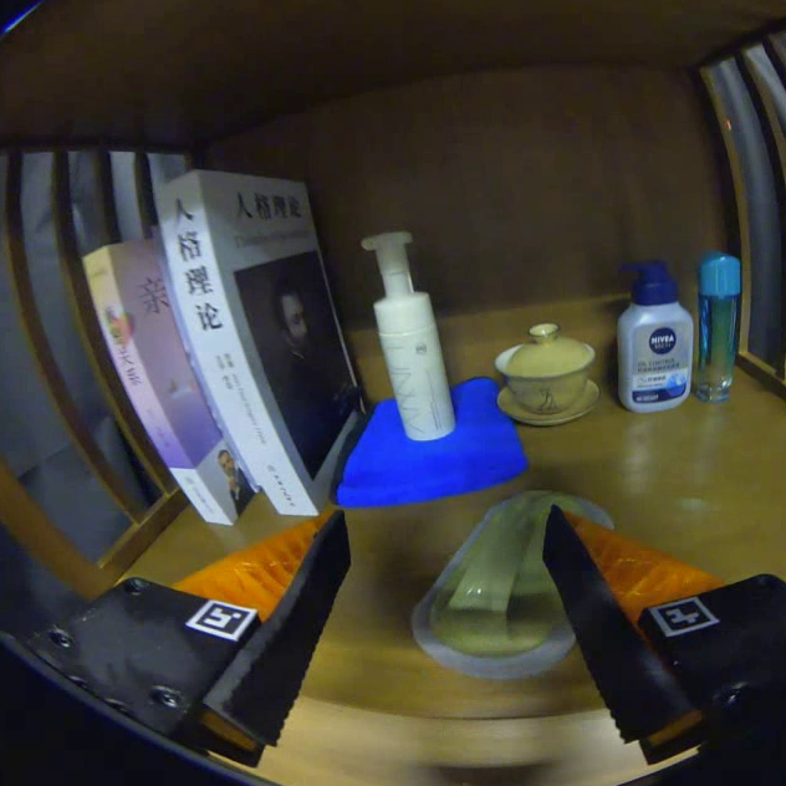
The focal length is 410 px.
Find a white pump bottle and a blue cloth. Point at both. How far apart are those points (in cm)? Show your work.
White pump bottle: at (412, 342), depth ≈ 28.8 cm
Blue cloth: at (430, 462), depth ≈ 27.2 cm
Difference across the image ≈ 9.5 cm
Depth difference = 28.8 - 27.2 = 1.6 cm
Total distance = sqrt(difference across the image^2 + depth difference^2) = sqrt(9.5^2 + 1.6^2) = 9.6 cm
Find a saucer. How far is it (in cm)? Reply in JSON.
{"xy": [557, 418], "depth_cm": 31.4}
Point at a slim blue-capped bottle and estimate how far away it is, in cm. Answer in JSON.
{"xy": [716, 322], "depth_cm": 28.4}
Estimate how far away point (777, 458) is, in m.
0.21
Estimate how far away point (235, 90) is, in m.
0.22
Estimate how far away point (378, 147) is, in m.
0.33
